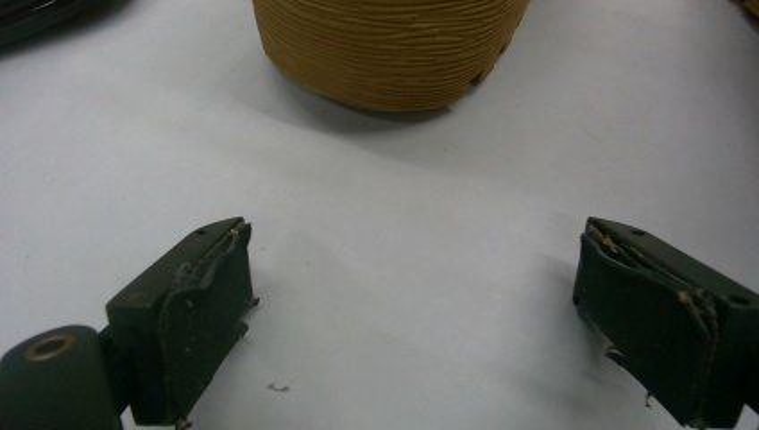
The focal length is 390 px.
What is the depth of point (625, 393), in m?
0.091
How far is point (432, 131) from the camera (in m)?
0.128
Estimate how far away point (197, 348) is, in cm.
6.5
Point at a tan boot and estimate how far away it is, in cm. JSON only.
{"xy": [385, 54], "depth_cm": 10.3}
